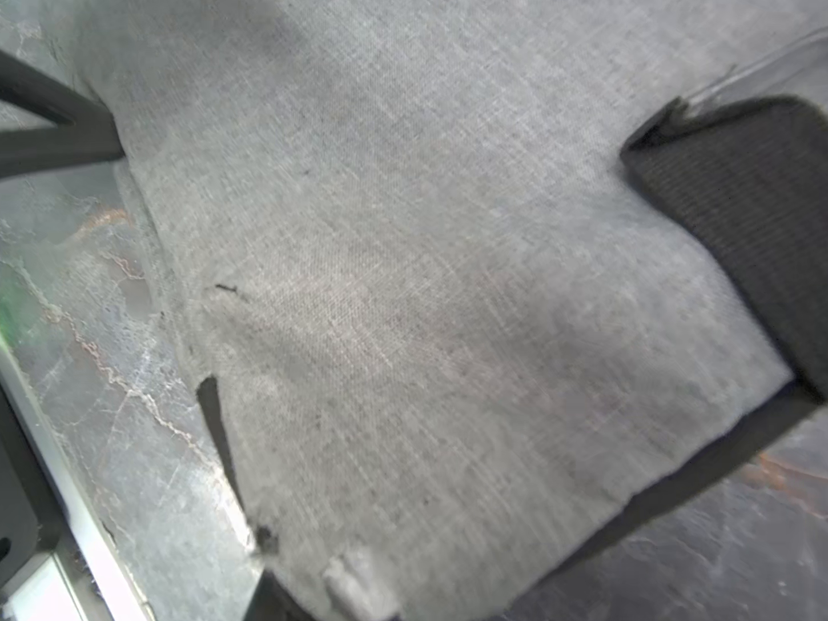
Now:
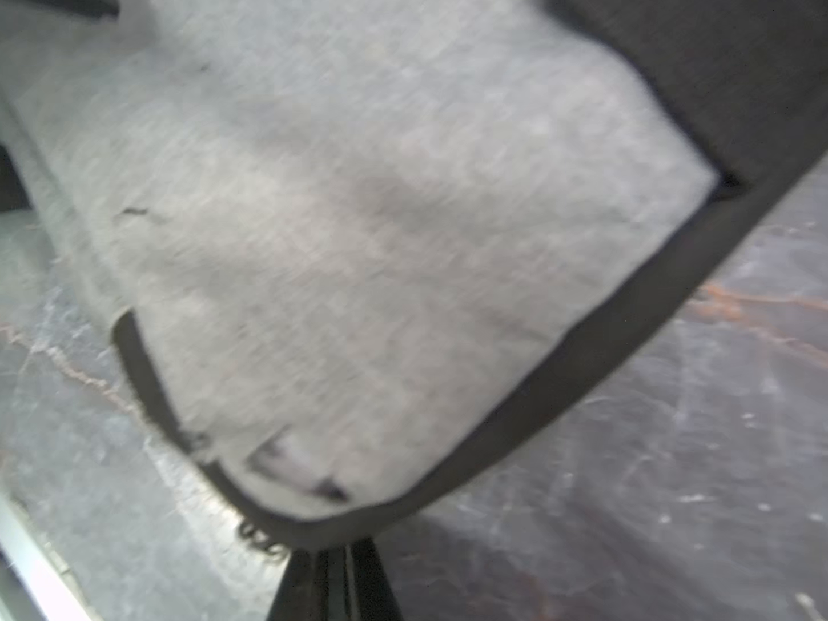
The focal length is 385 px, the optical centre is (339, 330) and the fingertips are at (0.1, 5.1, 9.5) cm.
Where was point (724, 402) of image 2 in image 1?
[760, 566]
